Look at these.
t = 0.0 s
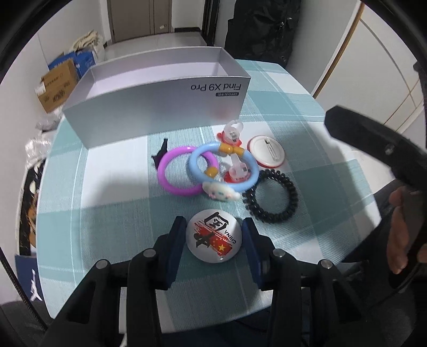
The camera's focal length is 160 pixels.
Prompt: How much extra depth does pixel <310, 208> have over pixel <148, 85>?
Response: 3.2 cm

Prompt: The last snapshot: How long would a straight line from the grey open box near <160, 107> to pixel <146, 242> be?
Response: 11.6 cm

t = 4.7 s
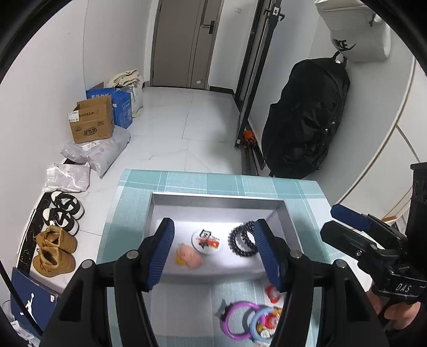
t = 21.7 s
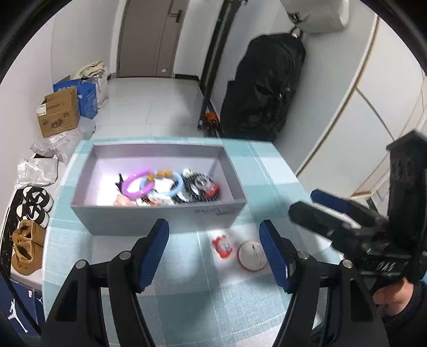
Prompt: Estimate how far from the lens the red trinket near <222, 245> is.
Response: 17.7 cm

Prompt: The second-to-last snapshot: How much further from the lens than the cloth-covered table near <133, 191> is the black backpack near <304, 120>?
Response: 13.9 cm

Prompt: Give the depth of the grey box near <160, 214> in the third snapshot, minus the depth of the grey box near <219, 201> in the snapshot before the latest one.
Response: -6.4 cm

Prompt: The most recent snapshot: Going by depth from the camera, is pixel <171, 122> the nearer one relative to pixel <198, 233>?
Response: no

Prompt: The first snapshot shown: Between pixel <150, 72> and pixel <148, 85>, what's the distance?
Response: 9.7 cm

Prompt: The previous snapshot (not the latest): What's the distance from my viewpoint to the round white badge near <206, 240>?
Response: 21.4 cm

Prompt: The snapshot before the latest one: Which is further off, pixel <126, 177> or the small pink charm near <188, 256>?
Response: pixel <126, 177>

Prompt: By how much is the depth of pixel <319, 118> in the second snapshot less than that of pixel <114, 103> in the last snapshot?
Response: 83.0 cm

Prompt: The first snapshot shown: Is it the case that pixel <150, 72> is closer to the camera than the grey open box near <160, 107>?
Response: no

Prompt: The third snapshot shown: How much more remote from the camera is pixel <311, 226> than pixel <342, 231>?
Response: 2.2 cm

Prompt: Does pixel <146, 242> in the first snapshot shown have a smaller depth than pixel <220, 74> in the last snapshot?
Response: yes

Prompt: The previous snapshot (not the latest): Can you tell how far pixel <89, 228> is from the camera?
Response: 56.4 cm

